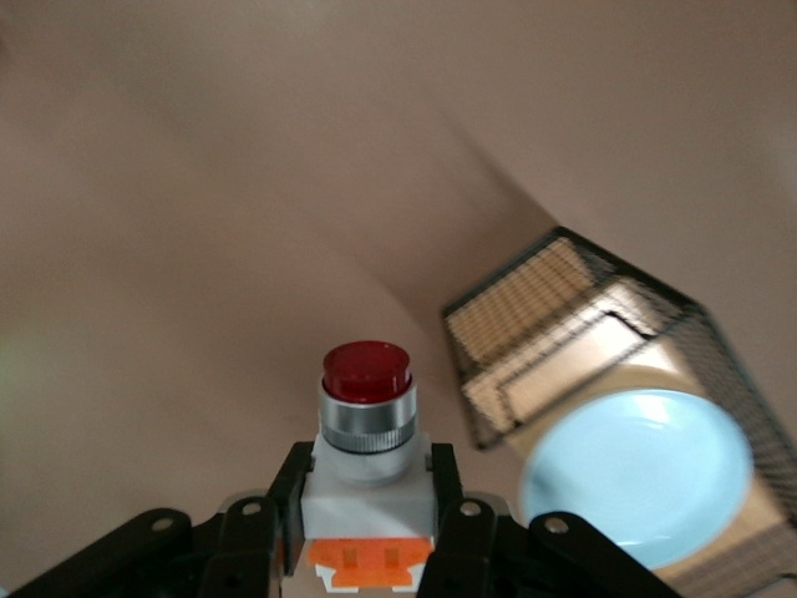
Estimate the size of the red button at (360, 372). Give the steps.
True span ~ 2.2 cm
Edges: (325, 376), (408, 368)
Apparent span = sqrt((408 - 325)**2 + (376 - 368)**2) = 83 px
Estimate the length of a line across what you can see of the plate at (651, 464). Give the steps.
True span ~ 17.6 cm
Edges: (546, 435), (740, 506)
Apparent span = sqrt((740 - 546)**2 + (506 - 435)**2) = 207 px
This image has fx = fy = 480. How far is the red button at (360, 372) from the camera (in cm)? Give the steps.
Depth = focal length * true span / apparent span = 480 * 2.2 / 83 = 12.7 cm
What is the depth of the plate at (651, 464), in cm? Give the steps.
Depth = focal length * true span / apparent span = 480 * 17.6 / 207 = 40.8 cm
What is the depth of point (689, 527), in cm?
42.4
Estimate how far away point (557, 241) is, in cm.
49.1
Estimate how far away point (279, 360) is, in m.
0.55
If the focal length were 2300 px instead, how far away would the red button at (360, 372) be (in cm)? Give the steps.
Depth = focal length * true span / apparent span = 2300 * 2.2 / 83 = 61.0 cm
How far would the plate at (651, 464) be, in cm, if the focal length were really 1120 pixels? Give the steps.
Depth = focal length * true span / apparent span = 1120 * 17.6 / 207 = 95.2 cm
